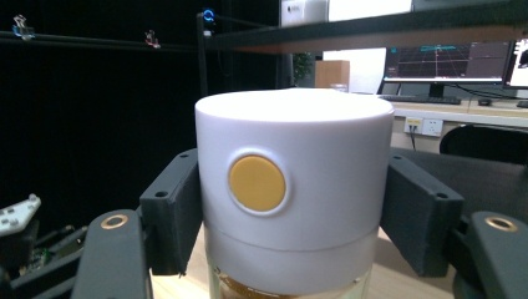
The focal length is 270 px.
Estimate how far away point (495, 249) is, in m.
0.056
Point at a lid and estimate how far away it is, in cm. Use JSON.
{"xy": [293, 181], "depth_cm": 6.6}
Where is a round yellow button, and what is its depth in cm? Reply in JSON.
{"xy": [257, 182], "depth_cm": 6.7}
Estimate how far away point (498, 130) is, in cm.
72.0
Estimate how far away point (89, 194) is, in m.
1.216
